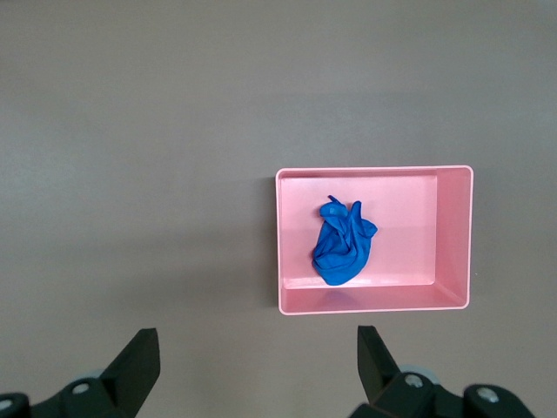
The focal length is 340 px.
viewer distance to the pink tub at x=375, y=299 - 61.1 centimetres.
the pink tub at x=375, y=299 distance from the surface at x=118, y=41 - 65.9 centimetres.
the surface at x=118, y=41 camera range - 60.3 centimetres.
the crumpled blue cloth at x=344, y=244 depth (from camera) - 60.2 centimetres.
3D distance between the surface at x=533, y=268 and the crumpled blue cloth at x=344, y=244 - 39.4 centimetres.
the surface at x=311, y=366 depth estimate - 66.9 centimetres.
